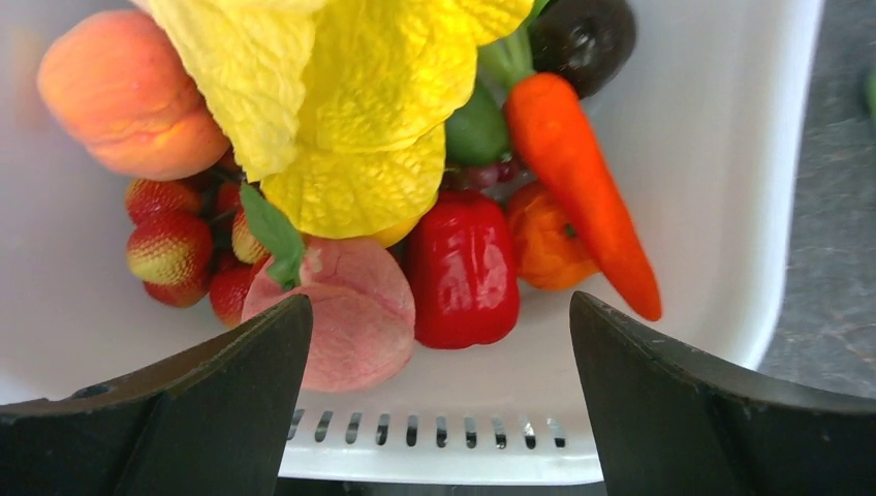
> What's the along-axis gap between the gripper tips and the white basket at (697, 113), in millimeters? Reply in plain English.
For the fingertips to be even with the white basket at (697, 113), the arm must advance 104 mm.
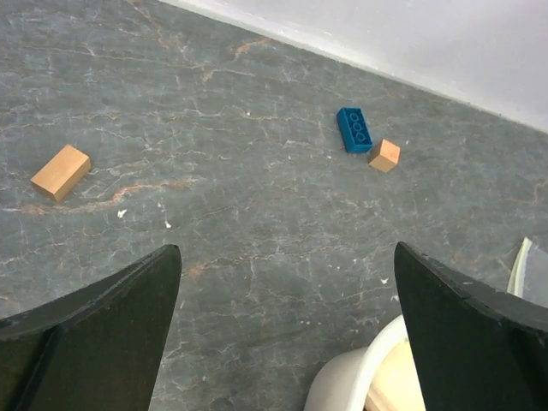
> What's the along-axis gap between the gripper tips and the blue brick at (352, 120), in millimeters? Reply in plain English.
For the fingertips to be even with the blue brick at (352, 120), the arm must advance 343 mm.
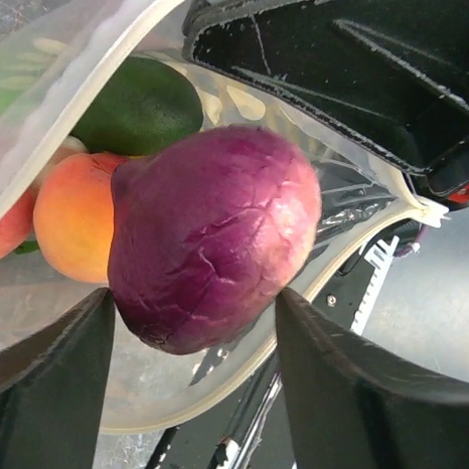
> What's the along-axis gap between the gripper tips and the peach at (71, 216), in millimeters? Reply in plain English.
For the fingertips to be even with the peach at (71, 216), the arm must advance 70 mm.
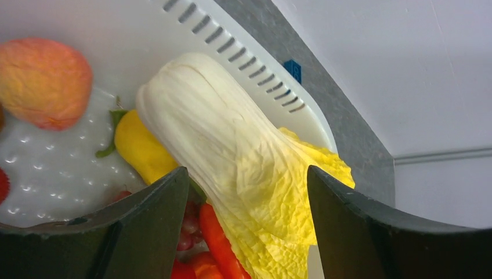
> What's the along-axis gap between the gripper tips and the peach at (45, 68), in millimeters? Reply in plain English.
For the fingertips to be even with the peach at (45, 68), the arm must advance 68 mm.
